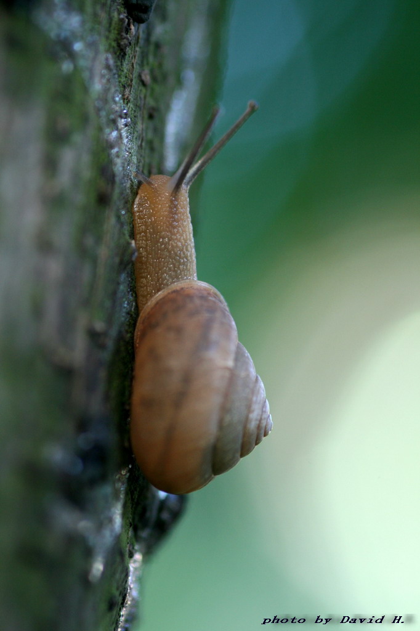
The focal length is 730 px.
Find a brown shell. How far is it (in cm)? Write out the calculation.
Pixel: (191, 390)
Edge pixels: (189, 281), (195, 489)
Apparent span = sqrt((195 - 189)^2 + (489 - 281)^2) = 208 px
Real span: about 2.1 cm
Distance from the camera = focal length * real span / apparent span = 730 * 2.1 / 208 = 7.4 cm
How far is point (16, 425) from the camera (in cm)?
5.3
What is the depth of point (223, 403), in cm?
7.4
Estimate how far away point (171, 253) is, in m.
0.08
